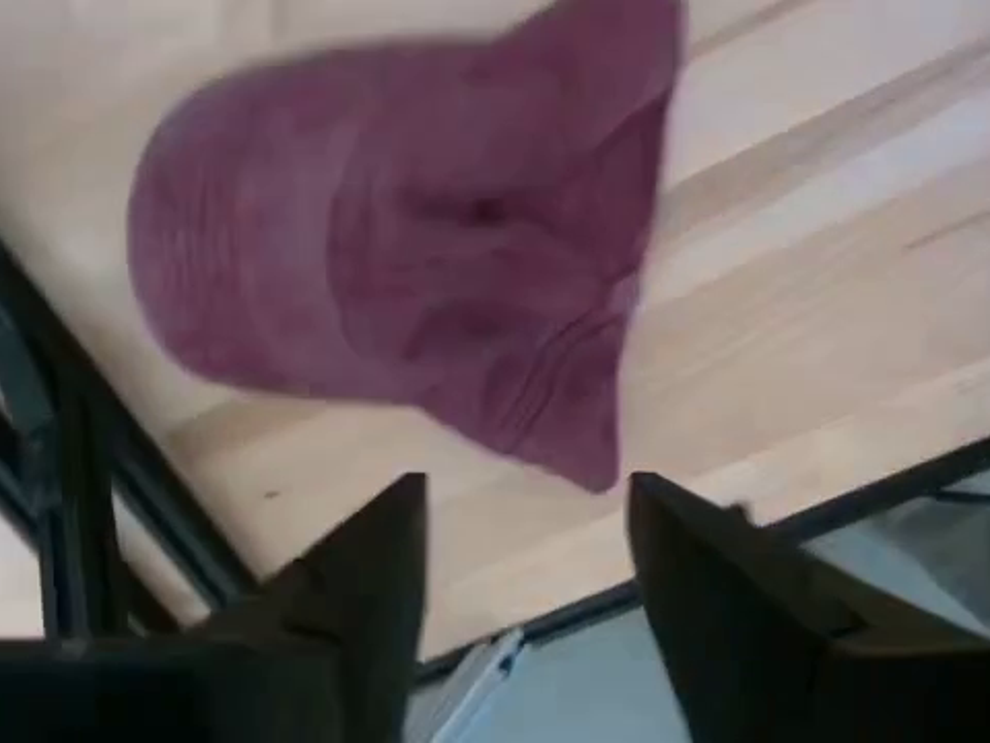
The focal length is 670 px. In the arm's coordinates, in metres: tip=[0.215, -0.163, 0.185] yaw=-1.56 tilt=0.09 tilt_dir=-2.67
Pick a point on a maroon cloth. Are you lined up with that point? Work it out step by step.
Maroon cloth: pixel (390, 209)
Spot straight below the gripper: (472, 245)
Offset right in the image ≈ -0.032 m
Offset up in the image ≈ 0.014 m
Image right, in the arm's axes = (cos(yaw), sin(yaw)) = (cos(-1.56), sin(-1.56)) = (0.011, -1.000)
Image up, in the arm's axes = (-sin(yaw), cos(yaw)) = (1.000, 0.011)
Move = offset right × image right + offset up × image up = -0.032 × (0.011, -1.000) + 0.014 × (1.000, 0.011) = (0.014, 0.032) m
Target = tip + move = (0.215, -0.163) + (0.014, 0.032) = (0.229, -0.131) m
Length of the move = √(0.014² + 0.032²) = 0.035 m
Lined up (within 0.02 m)? 0.035 ≥ 0.02, so no
